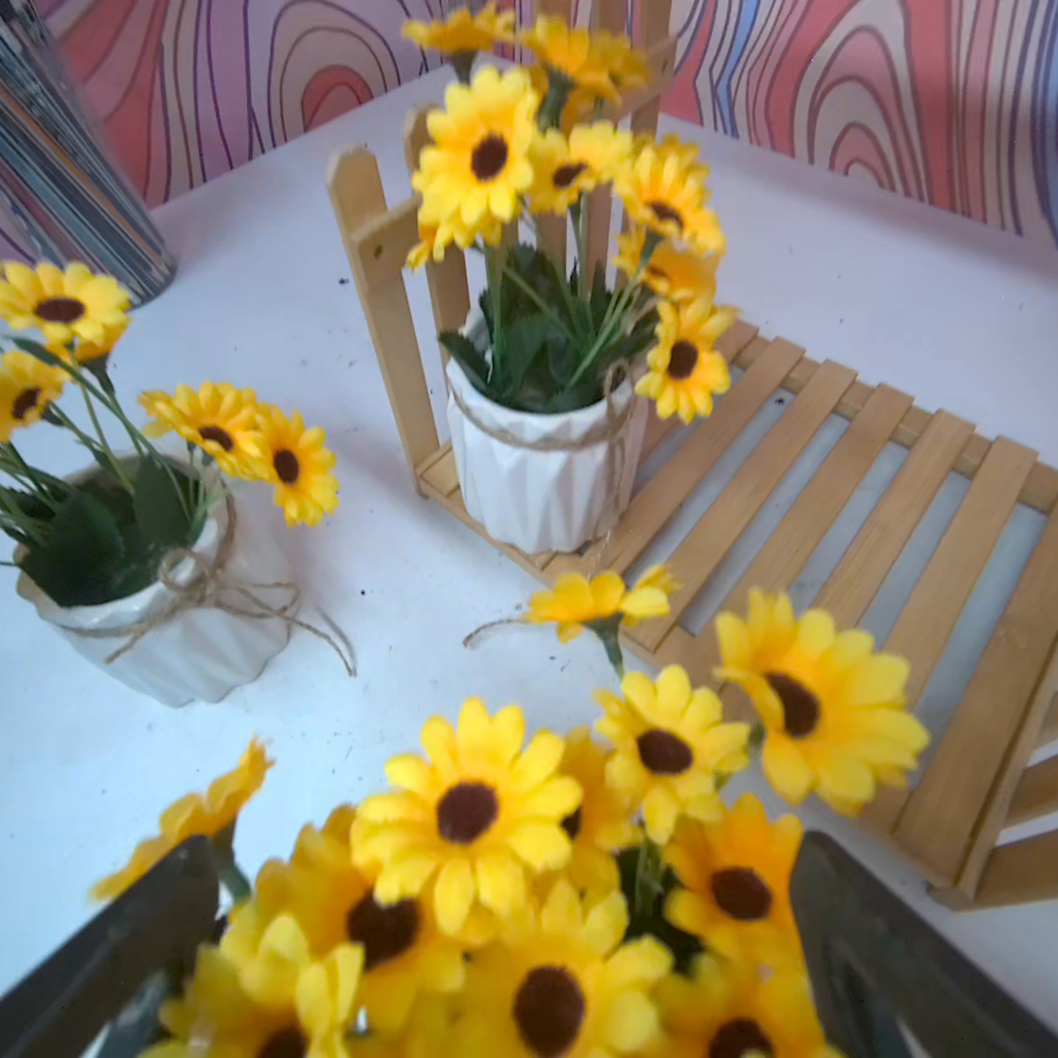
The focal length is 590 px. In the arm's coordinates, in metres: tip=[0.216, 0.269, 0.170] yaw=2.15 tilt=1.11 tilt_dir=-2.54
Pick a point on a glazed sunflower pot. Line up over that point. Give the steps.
Glazed sunflower pot: pixel (199, 651)
Where the gripper would land: (529, 947)
Gap right in the image: about -0.137 m
Gap up in the image: about 0.096 m
Image right, in the arm's axes = (cos(yaw), sin(yaw)) = (cos(2.15), sin(2.15)) = (-0.547, 0.837)
Image up, in the arm's axes = (-sin(yaw), cos(yaw)) = (-0.837, -0.547)
Move = gap right * image right + gap up * image up = -0.137 * (-0.547, 0.837) + 0.096 * (-0.837, -0.547) = (-0.005, -0.167) m
New position = tip + move = (0.216, 0.269) + (-0.005, -0.167) = (0.211, 0.102) m
Distance to move = sqrt((-0.005)^2 + (-0.167)^2) = 0.167 m
Lined up already (within 0.02 m)? 0.167 >= 0.02, so no
